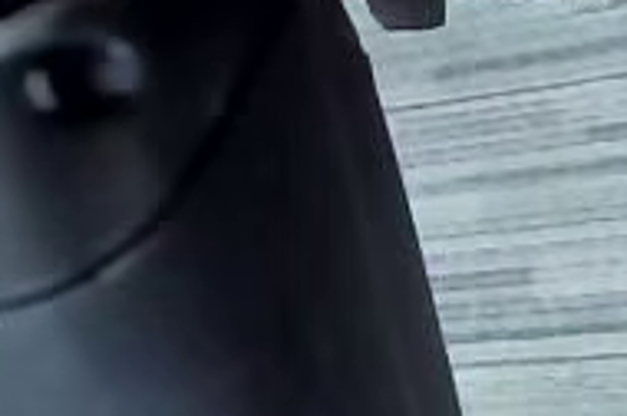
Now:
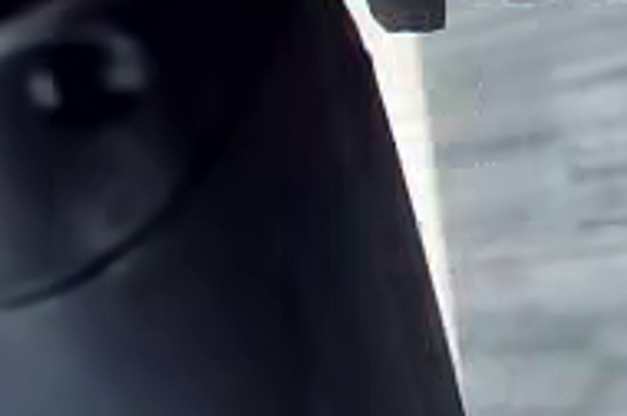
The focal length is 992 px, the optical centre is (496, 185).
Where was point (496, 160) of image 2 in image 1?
hidden
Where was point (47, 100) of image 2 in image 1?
on the gripper
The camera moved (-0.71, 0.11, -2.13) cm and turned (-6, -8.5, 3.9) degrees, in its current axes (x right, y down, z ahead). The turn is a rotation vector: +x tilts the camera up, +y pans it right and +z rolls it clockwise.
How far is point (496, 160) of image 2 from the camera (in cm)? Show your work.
In image 1: hidden, so can't triangulate
Depth ~ 73.7 cm
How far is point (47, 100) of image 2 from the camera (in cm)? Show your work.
In image 1: it moves with the camera, so can't triangulate
Depth ~ 4.9 cm
